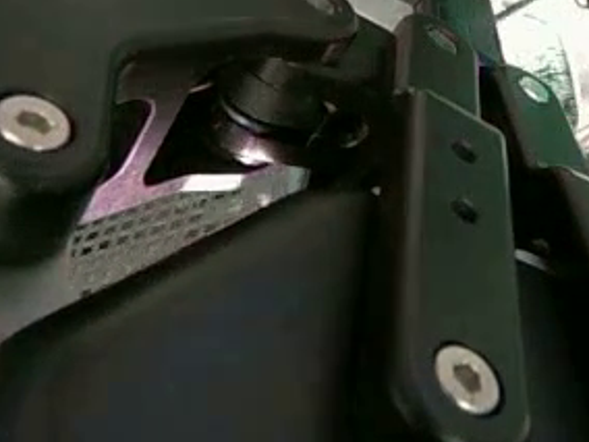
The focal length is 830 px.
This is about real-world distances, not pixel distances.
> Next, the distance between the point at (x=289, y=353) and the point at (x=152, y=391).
0.5 inches
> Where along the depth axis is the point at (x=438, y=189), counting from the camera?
3.5 inches
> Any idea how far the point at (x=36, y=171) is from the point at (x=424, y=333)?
1.4 inches
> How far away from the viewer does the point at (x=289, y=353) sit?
2.9 inches
